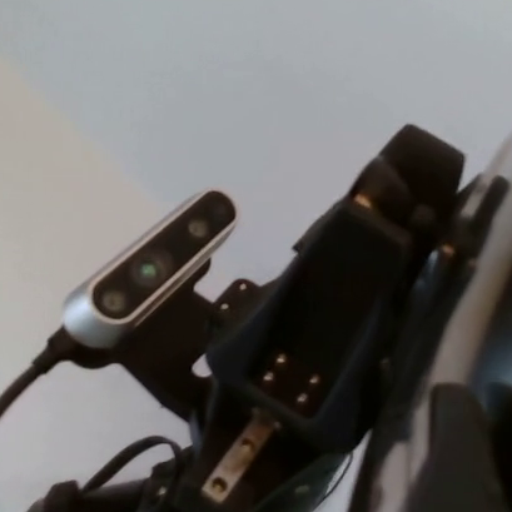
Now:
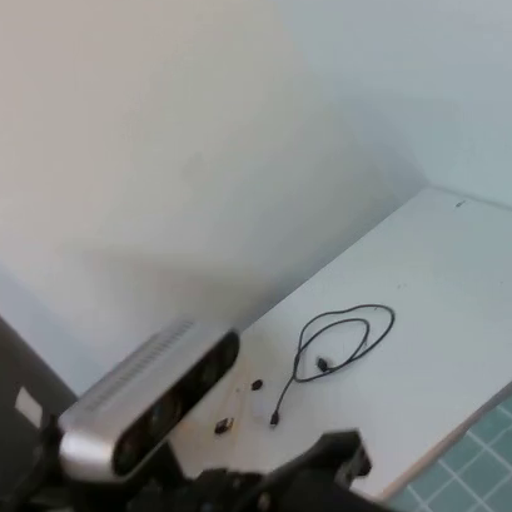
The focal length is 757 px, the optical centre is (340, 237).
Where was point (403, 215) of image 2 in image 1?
hidden
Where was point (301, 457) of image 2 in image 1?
on the gripper
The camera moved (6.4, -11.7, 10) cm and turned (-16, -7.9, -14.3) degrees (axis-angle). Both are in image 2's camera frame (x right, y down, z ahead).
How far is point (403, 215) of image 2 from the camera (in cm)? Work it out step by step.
Match in image 1: hidden, so can't triangulate
Depth: about 123.9 cm
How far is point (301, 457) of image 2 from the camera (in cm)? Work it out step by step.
Match in image 1: it moves with the camera, so can't triangulate
Depth: about 29.7 cm
